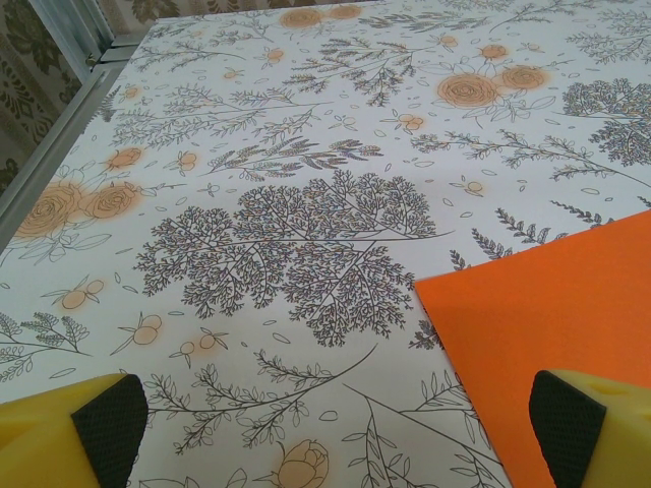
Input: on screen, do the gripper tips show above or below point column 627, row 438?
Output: above
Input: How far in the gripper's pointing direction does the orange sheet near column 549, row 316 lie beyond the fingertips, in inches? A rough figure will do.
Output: 3 in
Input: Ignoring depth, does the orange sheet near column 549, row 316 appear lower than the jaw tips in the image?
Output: no
